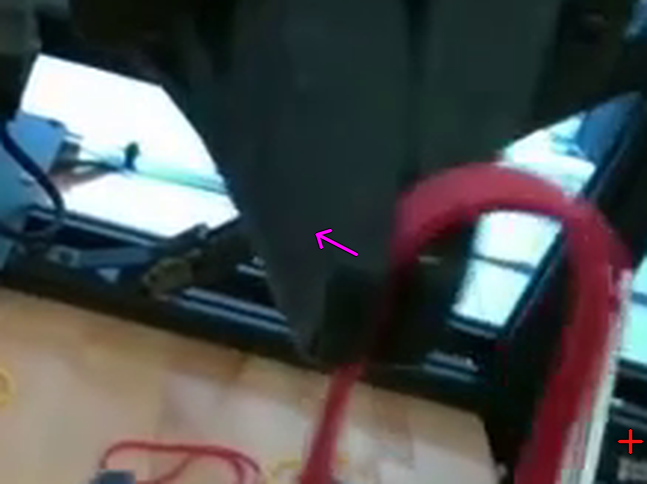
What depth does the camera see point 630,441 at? 60.0 centimeters
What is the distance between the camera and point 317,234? 8.1 centimeters
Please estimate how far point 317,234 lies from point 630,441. 55.9 centimeters
